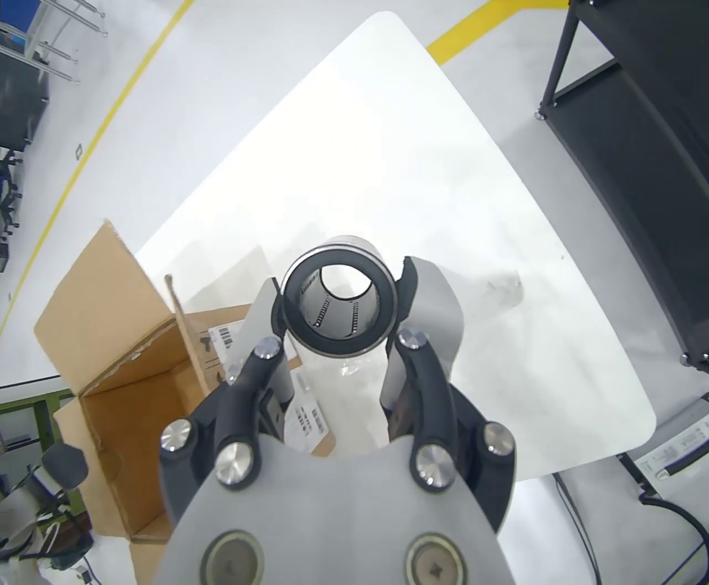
The z-distance from the camera to the box @ [158, 378] is 19 inches.
In reality, the cylinder is 2 inches wide.
The scene depth at the cylinder is 5 inches.
